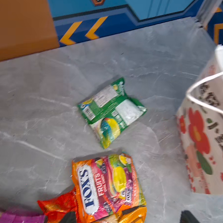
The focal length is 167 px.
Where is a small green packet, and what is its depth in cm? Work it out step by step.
Pixel: (112, 112)
Edges: (91, 127), (130, 97)
Size in pixels = sqrt((130 - 91)**2 + (127 - 97)**2) = 49 px
Actual size ~ 13.1 cm
Distance = focal length * actual size / size in pixels = 167 * 13.1 / 49 = 44.6 cm
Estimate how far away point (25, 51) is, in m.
0.500
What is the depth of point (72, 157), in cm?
41.5
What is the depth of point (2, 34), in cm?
43.3
